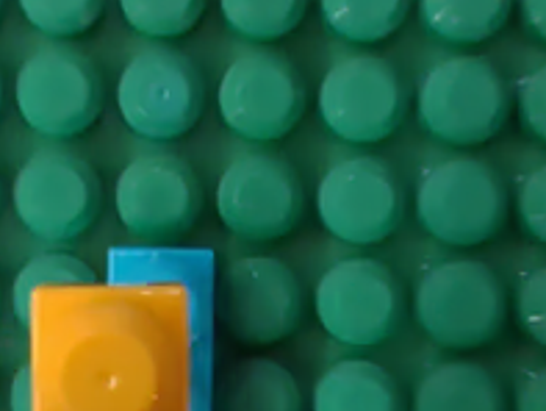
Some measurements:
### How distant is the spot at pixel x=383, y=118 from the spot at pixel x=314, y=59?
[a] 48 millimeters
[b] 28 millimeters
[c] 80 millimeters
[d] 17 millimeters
[b]

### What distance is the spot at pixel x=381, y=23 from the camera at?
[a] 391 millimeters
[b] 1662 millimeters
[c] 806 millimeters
[a]

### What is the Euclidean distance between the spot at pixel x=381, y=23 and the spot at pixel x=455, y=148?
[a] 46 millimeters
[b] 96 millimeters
[a]

